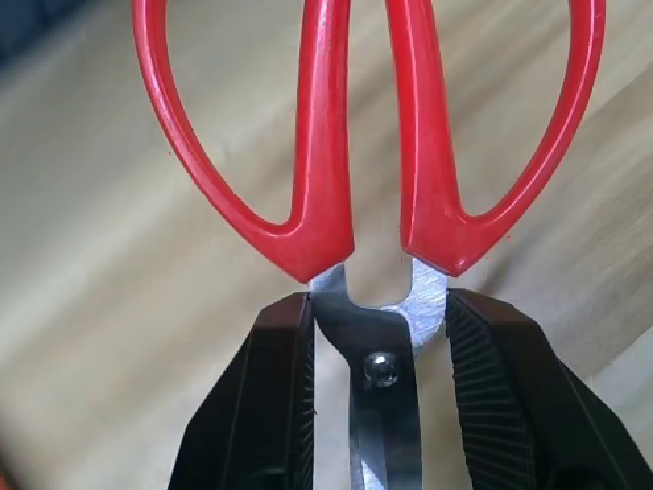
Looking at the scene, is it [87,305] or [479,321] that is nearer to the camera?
[479,321]

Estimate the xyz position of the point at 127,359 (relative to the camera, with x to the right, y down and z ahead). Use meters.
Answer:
(-0.069, 0.040, 0.181)

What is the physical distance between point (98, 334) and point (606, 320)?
0.549 ft

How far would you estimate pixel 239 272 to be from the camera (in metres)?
0.180

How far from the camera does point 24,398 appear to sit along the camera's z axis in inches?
7.30

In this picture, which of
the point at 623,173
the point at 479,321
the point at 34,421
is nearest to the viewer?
the point at 479,321

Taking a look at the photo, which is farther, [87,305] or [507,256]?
[87,305]

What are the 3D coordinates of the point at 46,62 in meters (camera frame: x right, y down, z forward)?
(-0.117, -0.077, 0.222)

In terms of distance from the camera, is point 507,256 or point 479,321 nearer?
point 479,321

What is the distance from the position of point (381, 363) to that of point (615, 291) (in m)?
0.095

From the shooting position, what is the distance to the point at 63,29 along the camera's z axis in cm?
21.9

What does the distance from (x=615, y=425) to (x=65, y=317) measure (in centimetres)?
18.3

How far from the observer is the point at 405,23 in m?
0.086

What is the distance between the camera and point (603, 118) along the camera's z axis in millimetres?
166

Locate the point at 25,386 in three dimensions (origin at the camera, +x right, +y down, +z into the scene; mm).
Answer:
(-108, 51, 187)

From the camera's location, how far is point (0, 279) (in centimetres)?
20.1

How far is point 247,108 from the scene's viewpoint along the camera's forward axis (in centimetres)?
19.6

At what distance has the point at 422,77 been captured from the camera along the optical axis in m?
0.087

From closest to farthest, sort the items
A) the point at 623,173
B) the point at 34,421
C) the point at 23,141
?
the point at 623,173 → the point at 34,421 → the point at 23,141

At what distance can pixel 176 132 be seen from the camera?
0.087 m

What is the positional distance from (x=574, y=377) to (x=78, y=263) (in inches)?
7.05

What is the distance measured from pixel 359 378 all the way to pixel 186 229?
114 mm

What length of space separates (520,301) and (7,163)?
0.670 ft
